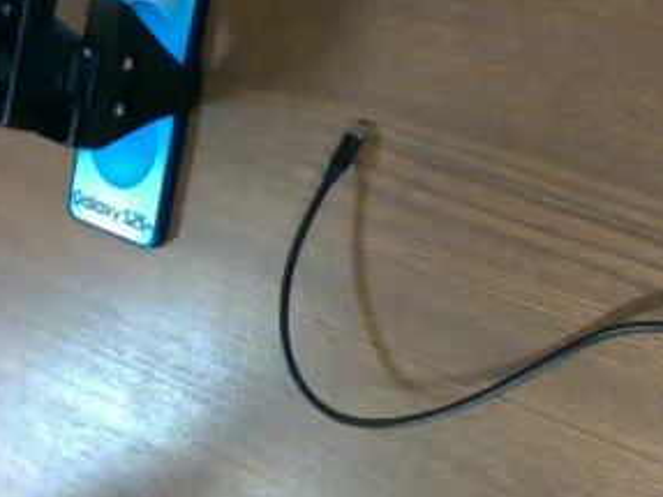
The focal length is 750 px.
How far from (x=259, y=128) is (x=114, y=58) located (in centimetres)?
7.7

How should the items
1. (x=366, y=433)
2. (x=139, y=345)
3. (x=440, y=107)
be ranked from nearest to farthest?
(x=440, y=107) < (x=366, y=433) < (x=139, y=345)

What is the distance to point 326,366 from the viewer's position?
1.264 ft

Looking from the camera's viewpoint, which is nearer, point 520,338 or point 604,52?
point 604,52

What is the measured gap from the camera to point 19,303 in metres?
0.522

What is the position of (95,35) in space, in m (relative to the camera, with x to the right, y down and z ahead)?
(-0.102, -0.094, 0.359)

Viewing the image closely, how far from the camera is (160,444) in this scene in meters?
0.453

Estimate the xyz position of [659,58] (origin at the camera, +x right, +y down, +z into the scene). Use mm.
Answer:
(132, -77, 289)

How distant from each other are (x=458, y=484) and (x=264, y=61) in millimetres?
234

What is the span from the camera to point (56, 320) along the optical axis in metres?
0.501

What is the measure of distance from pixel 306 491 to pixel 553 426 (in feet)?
0.470

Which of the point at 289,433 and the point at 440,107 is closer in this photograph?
the point at 440,107

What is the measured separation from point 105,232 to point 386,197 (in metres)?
0.192

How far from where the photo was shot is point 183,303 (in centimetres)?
43.9

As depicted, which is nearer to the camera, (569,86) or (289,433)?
(569,86)

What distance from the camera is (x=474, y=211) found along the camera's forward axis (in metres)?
0.337

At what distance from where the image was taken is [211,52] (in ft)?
1.390

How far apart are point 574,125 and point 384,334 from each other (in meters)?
0.133

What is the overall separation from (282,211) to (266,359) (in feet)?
0.258

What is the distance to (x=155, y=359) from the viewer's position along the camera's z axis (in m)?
0.453

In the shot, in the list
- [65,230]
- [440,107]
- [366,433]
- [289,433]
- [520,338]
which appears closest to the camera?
[520,338]

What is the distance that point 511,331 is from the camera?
1.074 ft

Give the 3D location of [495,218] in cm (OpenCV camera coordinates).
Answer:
(7.4, -1.4, 33.1)
